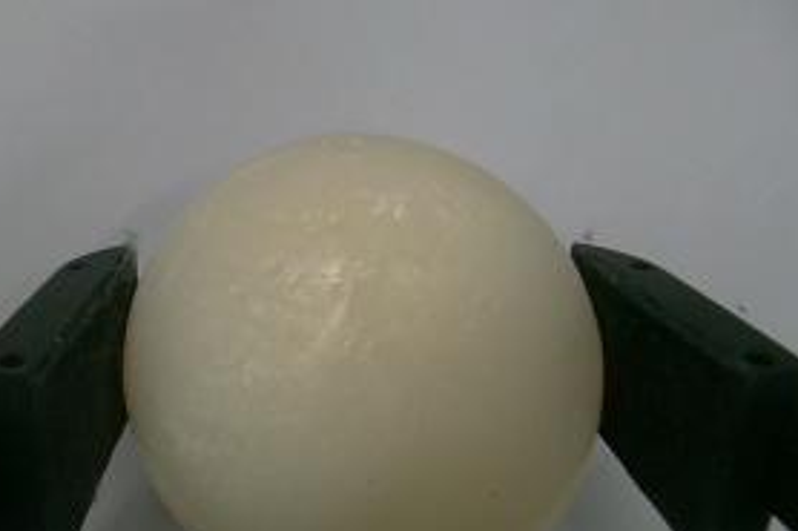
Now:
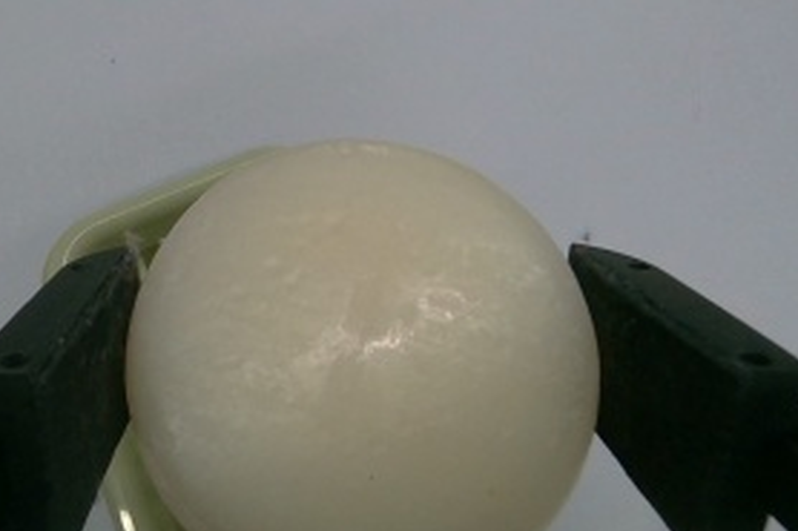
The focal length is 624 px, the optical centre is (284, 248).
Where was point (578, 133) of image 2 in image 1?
out of view
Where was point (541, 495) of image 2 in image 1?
moved
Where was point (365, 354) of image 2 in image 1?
moved
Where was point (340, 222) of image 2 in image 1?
moved
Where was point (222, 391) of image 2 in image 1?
moved
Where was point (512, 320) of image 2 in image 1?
moved
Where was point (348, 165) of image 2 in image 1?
moved
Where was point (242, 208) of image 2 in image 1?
moved
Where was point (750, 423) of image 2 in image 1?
on the gripper
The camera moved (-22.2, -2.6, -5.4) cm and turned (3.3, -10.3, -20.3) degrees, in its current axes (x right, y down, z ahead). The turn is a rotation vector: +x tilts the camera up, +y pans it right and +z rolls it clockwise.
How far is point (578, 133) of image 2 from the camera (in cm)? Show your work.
Same point in image 1: out of view, so can't triangulate
Depth ≈ 21.5 cm
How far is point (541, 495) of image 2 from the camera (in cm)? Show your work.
Same point in image 1: it moved, so can't triangulate
Depth ≈ 7.5 cm
